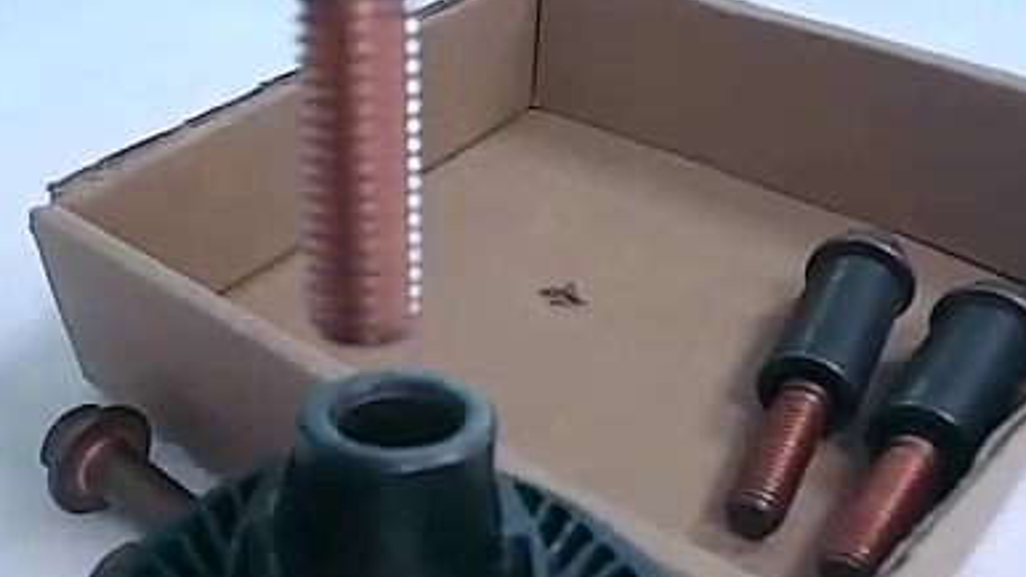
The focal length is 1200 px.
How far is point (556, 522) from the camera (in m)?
0.122
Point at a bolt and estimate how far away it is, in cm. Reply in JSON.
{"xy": [814, 373], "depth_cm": 23.7}
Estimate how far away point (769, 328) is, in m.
0.273
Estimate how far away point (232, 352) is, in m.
0.213
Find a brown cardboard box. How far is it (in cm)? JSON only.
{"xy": [644, 144], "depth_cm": 33.4}
